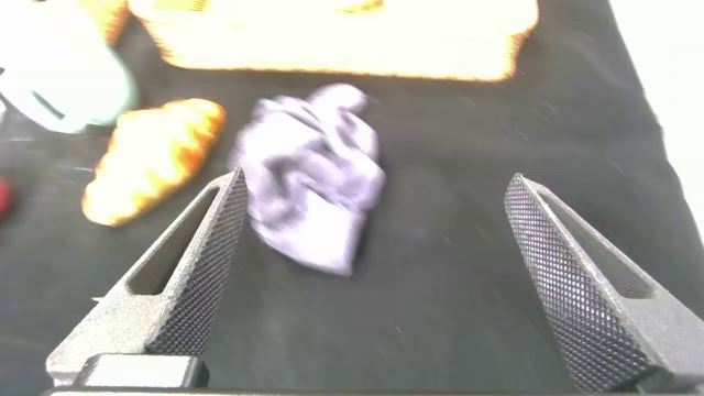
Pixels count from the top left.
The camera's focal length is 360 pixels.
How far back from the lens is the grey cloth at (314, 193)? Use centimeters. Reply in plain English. Along the camera's viewing axis, the grey cloth at (314, 193) is 29.7 cm out.
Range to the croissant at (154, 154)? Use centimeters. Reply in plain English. The distance from the camera to the croissant at (154, 154) is 33.6 cm.
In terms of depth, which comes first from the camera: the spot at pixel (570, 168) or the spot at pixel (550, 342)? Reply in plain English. Between the spot at pixel (550, 342) and the spot at pixel (570, 168), the nearer to the camera turns out to be the spot at pixel (550, 342).
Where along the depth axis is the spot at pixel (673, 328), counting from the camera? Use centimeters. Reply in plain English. The spot at pixel (673, 328) lies at roughly 7.3 cm from the camera.
